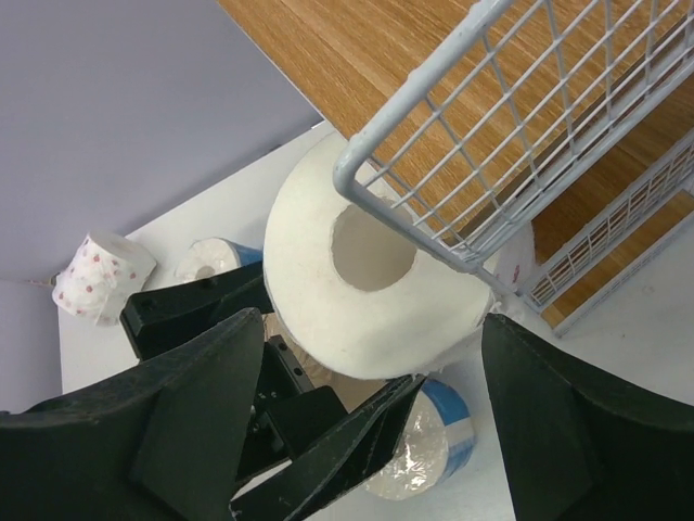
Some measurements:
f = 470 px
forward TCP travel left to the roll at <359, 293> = 3.1 cm.
